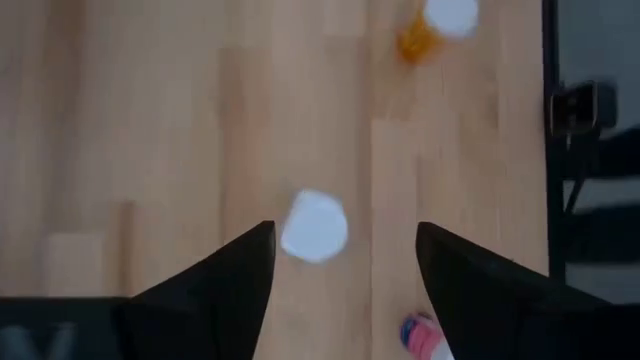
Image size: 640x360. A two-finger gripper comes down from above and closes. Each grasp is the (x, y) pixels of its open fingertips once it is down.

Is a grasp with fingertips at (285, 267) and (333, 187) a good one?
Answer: Yes

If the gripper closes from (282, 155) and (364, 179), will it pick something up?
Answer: No

